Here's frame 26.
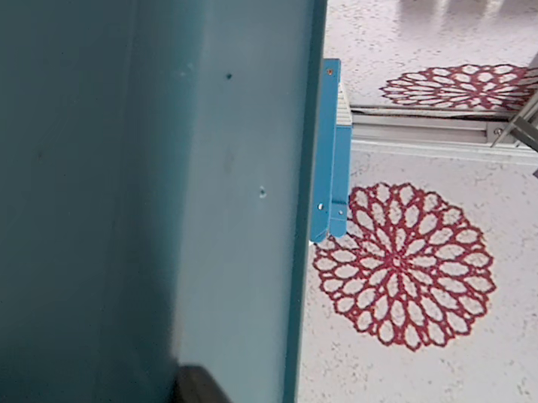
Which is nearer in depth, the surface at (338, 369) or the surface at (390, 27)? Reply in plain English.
Measured from the camera, the closer of the surface at (338, 369) and the surface at (390, 27) is the surface at (390, 27).
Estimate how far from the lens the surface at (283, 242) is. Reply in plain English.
The surface at (283, 242) appears at a camera distance of 0.244 meters.
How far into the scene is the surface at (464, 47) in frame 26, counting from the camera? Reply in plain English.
The estimated depth of the surface at (464, 47) in frame 26 from the camera is 0.612 meters.
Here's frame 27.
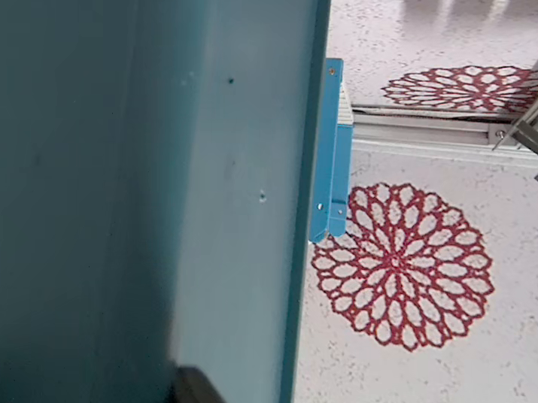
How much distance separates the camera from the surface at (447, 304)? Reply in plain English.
The surface at (447, 304) sits 0.855 meters from the camera.
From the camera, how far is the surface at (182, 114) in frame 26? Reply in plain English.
Seen from the camera, the surface at (182, 114) in frame 26 lies at a depth of 0.087 meters.
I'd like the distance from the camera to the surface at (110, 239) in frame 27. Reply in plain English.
The image puts the surface at (110, 239) in frame 27 at a depth of 0.082 meters.
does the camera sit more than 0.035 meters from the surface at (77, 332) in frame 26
yep
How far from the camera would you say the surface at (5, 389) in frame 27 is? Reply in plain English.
The surface at (5, 389) in frame 27 sits 0.086 meters from the camera.
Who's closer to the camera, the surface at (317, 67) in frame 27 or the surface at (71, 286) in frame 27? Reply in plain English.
Between the surface at (317, 67) in frame 27 and the surface at (71, 286) in frame 27, the lens is nearest to the surface at (71, 286) in frame 27.
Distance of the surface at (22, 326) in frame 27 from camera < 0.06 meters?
nope
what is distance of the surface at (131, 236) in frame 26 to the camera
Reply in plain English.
As far as I can tell, the surface at (131, 236) in frame 26 is 0.084 meters from the camera.
